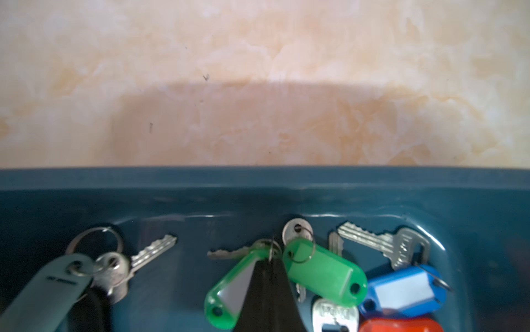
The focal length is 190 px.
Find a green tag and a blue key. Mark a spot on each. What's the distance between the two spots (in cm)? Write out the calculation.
Green tag: at (328, 274), depth ≈ 10.1 cm
Blue key: at (407, 293), depth ≈ 10.2 cm
Gap in the image plane ≈ 4.5 cm
Depth gap = 10.2 - 10.1 = 0.1 cm
Straight-line distance = √(gap in the image plane² + depth gap²) = √(4.5² + 0.1²) = 4.5 cm
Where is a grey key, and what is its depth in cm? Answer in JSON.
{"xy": [396, 246], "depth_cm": 10.8}
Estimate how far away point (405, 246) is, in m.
0.108
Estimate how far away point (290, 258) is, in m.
0.103
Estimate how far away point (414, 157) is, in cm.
12.0
